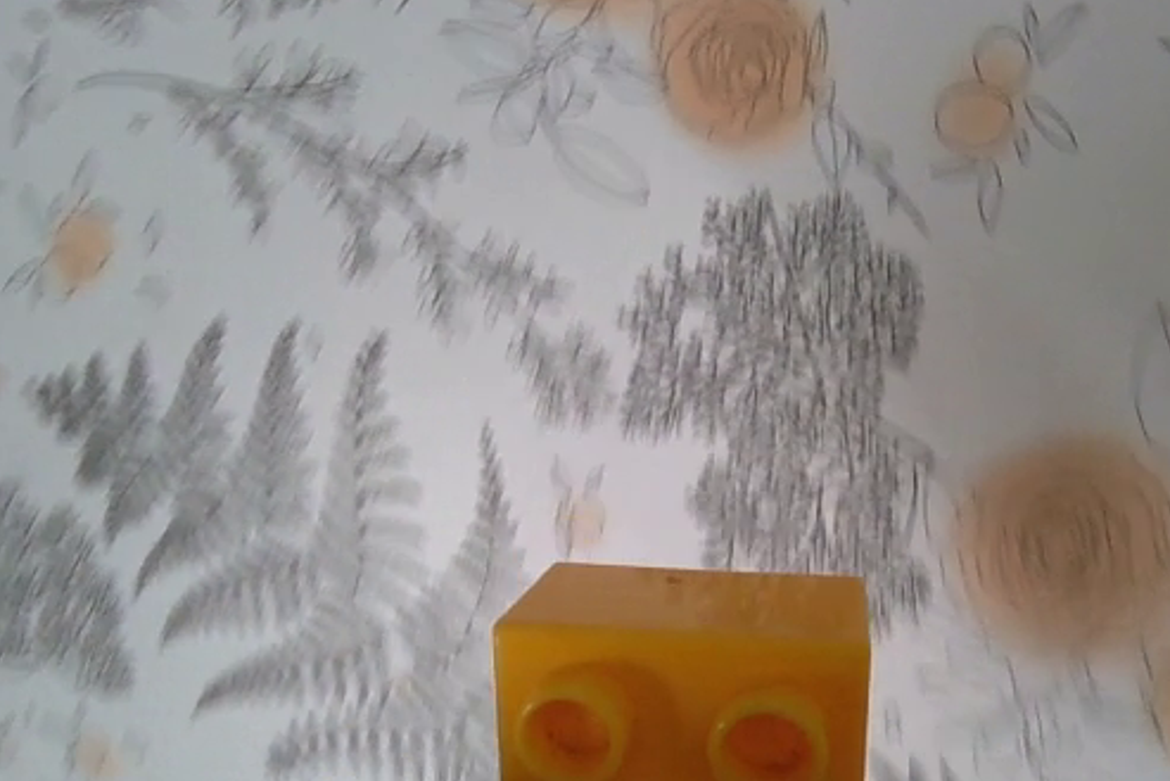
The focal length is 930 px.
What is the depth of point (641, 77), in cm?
16.8
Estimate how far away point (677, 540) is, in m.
0.184
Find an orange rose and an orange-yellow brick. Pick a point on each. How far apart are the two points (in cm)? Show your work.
Orange rose: pixel (741, 53), depth ~ 16.3 cm
Orange-yellow brick: pixel (677, 706), depth ~ 7.8 cm
Offset in the image plane ~ 9.6 cm
Depth offset = 16.3 - 7.8 = 8.5 cm
Straight-line distance = sqrt(offset in the image plane**2 + depth offset**2) = sqrt(9.6**2 + 8.5**2) = 12.8 cm
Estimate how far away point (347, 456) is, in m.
0.196
